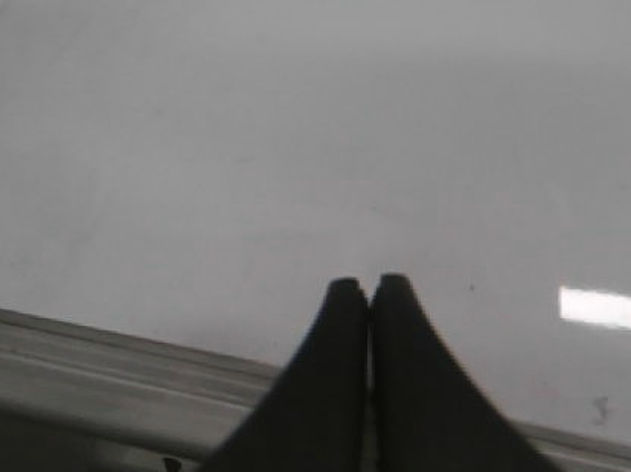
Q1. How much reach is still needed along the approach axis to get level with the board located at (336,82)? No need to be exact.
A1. In the pointing direction, the distance still to close between the jaws and the board located at (336,82) is 0.06 metres.

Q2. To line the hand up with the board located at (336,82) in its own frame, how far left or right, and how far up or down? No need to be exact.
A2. The in-plane displacement from the gripper axis to the board located at (336,82) amounts to 0.01 metres left and 0.02 metres up.

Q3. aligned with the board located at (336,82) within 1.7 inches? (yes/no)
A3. yes

